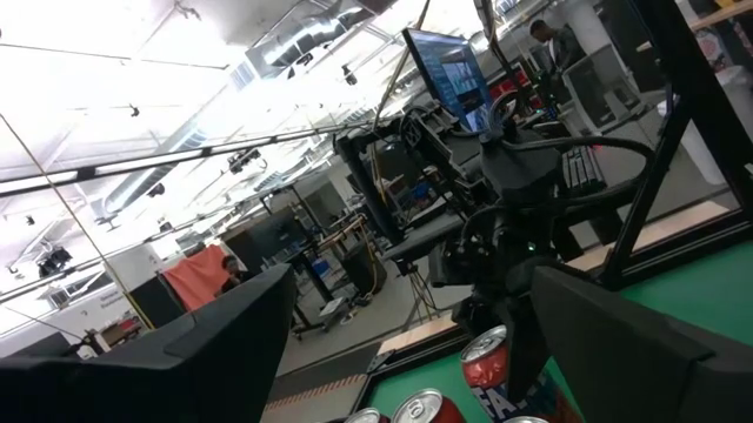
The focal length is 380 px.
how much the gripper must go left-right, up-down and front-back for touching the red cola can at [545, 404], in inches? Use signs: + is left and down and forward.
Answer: (-5, 8, 5)
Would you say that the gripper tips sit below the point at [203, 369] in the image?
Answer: no
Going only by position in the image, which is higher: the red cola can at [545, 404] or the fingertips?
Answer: the fingertips
